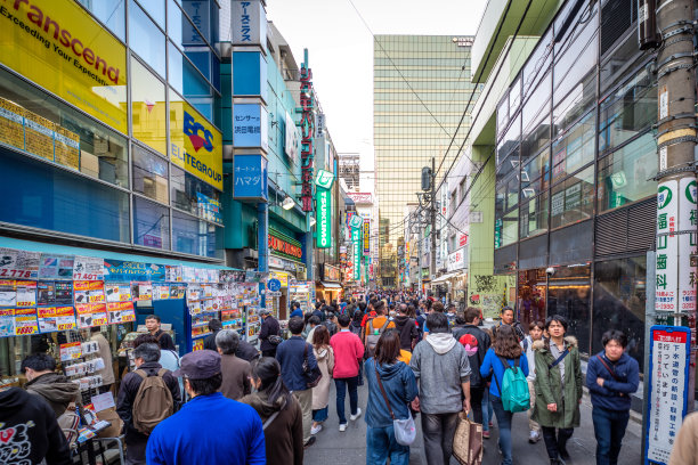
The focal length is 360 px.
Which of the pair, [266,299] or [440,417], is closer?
[440,417]

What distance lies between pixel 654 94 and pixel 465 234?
18.1 metres

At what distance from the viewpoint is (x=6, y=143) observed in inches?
219

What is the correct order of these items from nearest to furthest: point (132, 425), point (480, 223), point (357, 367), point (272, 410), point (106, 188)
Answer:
1. point (272, 410)
2. point (132, 425)
3. point (357, 367)
4. point (106, 188)
5. point (480, 223)

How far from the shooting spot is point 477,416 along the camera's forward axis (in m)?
5.41

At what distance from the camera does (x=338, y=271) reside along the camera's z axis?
44188mm

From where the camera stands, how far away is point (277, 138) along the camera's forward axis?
18.0 meters

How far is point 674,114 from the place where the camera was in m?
3.92

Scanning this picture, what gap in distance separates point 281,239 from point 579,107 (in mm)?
15311

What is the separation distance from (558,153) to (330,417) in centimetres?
1137

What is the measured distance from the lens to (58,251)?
6.16 meters

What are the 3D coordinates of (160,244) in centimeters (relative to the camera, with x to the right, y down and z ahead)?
(-504, 32, 967)

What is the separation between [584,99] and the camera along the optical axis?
10.7 meters

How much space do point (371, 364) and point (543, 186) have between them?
1244cm

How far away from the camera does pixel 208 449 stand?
6.51 ft

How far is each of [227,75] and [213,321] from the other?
33.6 feet

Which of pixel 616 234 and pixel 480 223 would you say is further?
pixel 480 223

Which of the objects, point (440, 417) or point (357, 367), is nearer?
point (440, 417)

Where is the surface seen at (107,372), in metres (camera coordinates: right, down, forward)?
(-4.11, 2.38, 6.17)

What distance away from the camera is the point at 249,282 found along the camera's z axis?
40.7 feet

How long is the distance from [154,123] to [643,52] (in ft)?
38.7

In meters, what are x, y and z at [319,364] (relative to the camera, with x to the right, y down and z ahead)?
(-0.47, 2.12, 5.82)

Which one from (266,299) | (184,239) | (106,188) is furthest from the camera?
(266,299)
